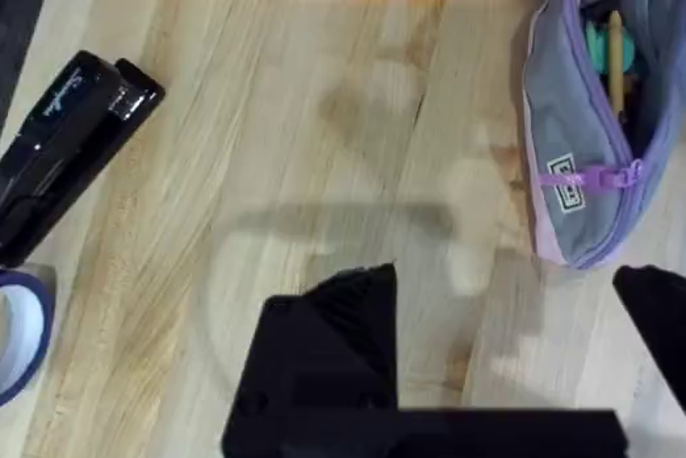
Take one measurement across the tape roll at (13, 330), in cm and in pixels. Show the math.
True size ≈ 9.0 cm
Opposite edges: (17, 271), (17, 392)
Size in pixels = 392 − 271 = 121 px
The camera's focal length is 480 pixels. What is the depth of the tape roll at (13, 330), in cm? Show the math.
Depth = focal length × true size ÷ size in pixels = 480 × 9.0 ÷ 121 = 35.7 cm
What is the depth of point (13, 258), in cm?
36.4
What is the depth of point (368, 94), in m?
0.393
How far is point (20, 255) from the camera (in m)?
0.367
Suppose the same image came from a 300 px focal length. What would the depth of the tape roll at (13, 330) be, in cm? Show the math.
Depth = focal length × true size ÷ size in pixels = 300 × 9.0 ÷ 121 = 22.3 cm
